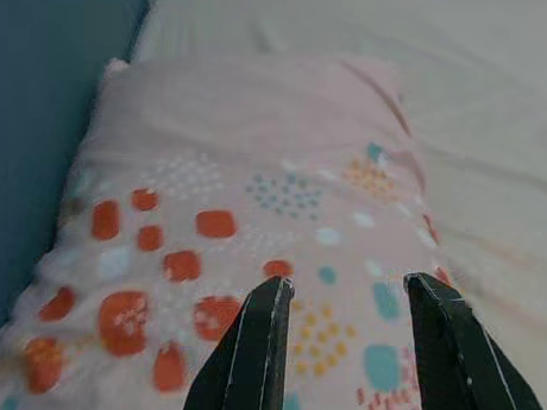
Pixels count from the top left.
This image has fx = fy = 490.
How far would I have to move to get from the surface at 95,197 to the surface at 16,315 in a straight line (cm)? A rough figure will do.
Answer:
10 cm.
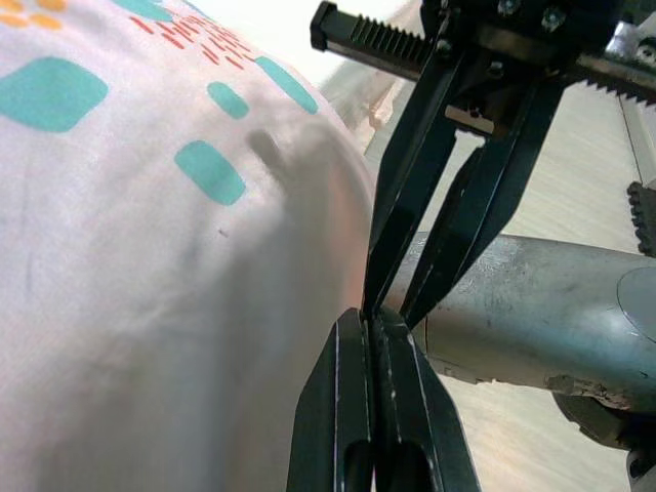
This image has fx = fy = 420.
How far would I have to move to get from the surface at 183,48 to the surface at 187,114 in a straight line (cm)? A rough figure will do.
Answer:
4 cm.
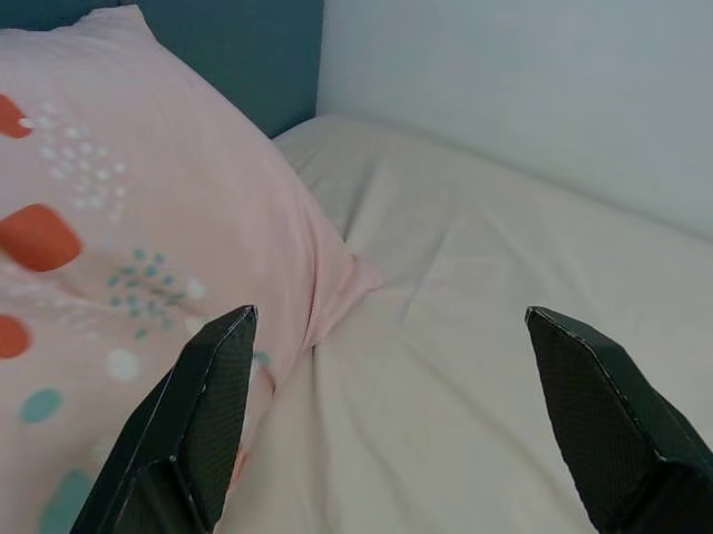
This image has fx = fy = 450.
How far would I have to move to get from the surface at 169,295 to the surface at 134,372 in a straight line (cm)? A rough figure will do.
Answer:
6 cm.
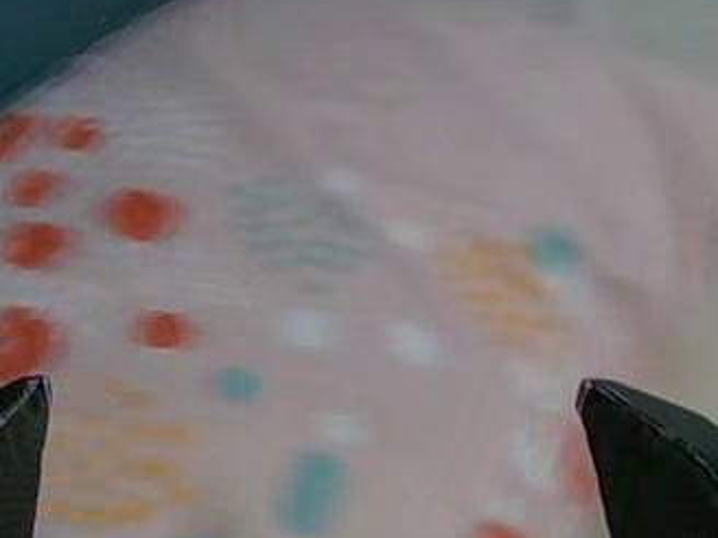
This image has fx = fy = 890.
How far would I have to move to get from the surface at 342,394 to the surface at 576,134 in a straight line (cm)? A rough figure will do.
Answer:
21 cm.
